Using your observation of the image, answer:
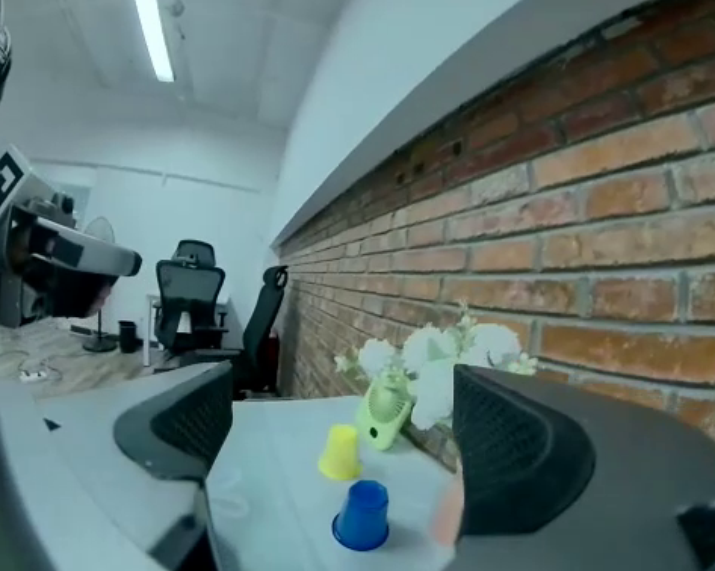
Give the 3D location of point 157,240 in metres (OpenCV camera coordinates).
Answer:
(-2.273, -0.461, 2.033)

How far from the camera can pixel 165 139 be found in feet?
6.380

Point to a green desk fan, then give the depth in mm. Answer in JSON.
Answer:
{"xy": [386, 414], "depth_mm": 446}

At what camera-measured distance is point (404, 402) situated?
43.0 cm

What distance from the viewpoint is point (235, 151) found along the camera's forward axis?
2402 millimetres

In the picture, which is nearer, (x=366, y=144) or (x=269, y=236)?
(x=366, y=144)

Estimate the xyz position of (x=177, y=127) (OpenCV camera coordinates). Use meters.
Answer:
(-2.289, -1.985, 2.000)

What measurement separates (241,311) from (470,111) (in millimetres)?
2770

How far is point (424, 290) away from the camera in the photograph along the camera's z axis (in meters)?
0.478

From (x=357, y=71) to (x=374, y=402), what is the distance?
94.0 centimetres

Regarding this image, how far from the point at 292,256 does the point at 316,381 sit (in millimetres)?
1155

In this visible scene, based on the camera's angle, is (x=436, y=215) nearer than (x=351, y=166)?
Yes

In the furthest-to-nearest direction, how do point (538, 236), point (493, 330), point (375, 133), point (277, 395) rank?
point (277, 395)
point (375, 133)
point (538, 236)
point (493, 330)

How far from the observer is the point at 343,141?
23.67 inches

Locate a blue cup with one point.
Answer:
(360, 515)

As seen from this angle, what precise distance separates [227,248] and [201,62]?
2.147m

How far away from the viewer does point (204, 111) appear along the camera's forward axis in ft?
7.041

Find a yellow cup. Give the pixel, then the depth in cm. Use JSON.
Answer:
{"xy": [339, 452], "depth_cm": 33.7}

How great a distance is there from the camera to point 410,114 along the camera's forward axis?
384mm

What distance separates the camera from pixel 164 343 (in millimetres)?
1365
